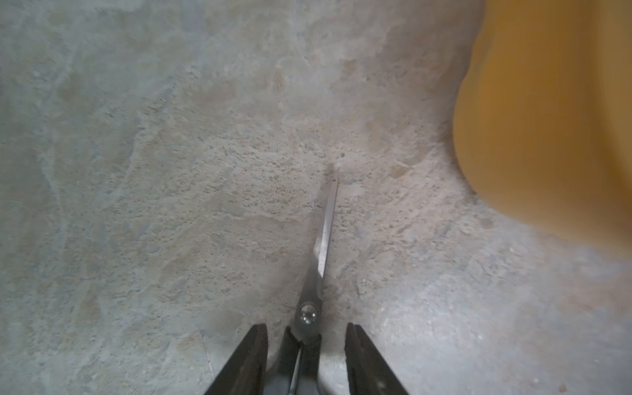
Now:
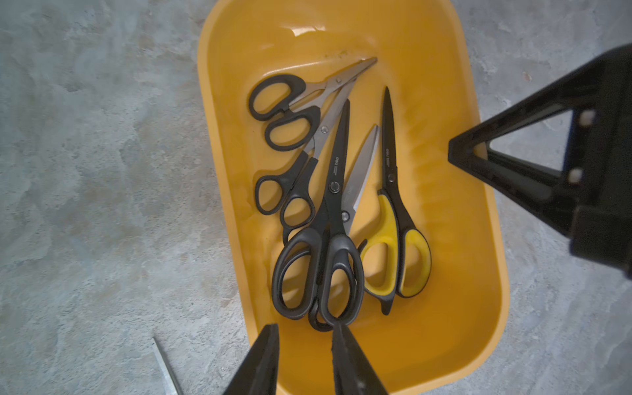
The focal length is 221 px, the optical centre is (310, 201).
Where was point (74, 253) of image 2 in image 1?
[172, 17]
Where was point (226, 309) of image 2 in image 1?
[387, 179]
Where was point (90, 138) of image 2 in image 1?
out of view
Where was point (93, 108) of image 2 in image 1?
out of view
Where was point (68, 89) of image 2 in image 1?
out of view
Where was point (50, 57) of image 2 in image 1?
out of view
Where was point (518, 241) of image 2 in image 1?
out of view
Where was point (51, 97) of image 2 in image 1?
out of view
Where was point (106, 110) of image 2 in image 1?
out of view
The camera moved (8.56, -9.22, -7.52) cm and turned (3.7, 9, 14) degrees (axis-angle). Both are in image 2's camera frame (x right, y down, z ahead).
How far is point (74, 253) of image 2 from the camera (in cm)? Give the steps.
Match in image 1: (172, 17)
Lens distortion: small, but non-square pixels can throw off triangulation
Depth ≈ 17.1 cm
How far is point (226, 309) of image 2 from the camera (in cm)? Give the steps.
Match in image 1: (387, 179)
Lens distortion: small, but non-square pixels can throw off triangulation
Depth ≈ 18.1 cm
